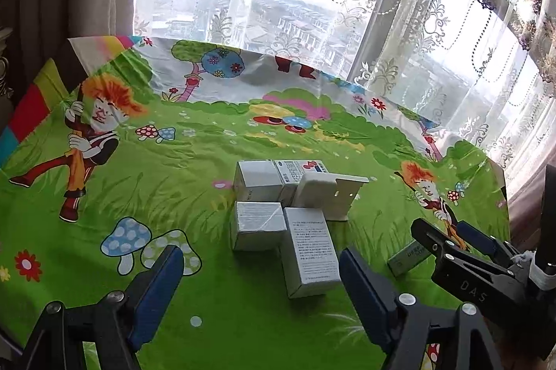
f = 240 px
Between the green cartoon cloth @ (161,121) and the white box @ (307,248), the lens is nearest to the white box.
A string stretched from the green cartoon cloth @ (161,121) to the white box @ (307,248) would measure 11 inches.
